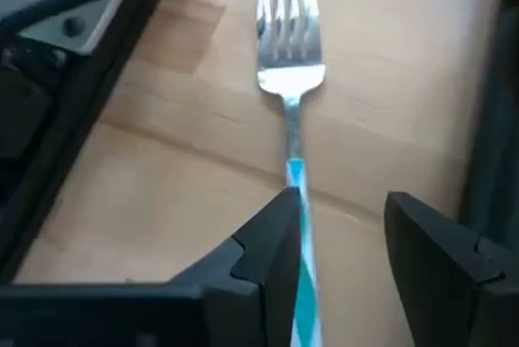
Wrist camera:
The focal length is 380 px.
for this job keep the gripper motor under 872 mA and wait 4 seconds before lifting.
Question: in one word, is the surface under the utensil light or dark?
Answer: light

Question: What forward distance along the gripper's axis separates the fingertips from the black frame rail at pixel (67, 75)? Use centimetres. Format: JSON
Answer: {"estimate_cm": 6.3}

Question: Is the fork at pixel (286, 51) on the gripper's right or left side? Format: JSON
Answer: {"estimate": "left"}

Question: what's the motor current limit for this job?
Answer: 872 mA

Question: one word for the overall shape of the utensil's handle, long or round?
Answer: long

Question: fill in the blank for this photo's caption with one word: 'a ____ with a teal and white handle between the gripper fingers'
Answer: fork

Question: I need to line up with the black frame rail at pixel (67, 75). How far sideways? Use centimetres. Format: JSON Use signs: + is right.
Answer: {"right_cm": -11.2}

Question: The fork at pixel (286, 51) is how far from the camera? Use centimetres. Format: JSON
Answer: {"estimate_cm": 17.1}

